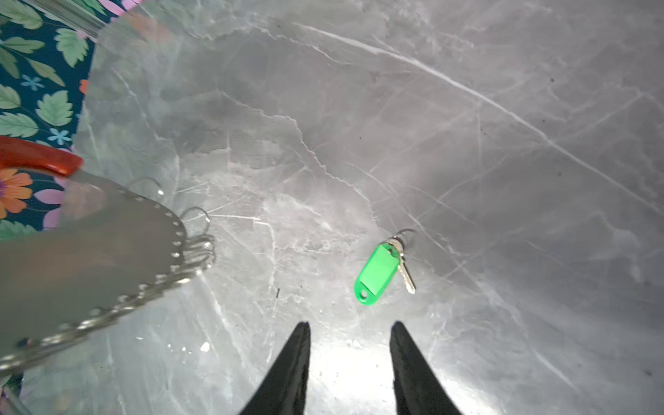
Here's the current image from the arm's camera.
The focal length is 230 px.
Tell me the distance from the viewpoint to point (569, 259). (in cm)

about 13.6 centimeters

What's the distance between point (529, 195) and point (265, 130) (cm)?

about 24.2 centimeters

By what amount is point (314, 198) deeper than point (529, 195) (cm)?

about 6.7 centimeters

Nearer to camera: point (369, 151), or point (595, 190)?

point (595, 190)

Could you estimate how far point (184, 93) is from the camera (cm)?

about 33.7 centimeters

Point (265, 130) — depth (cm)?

about 25.6 centimeters

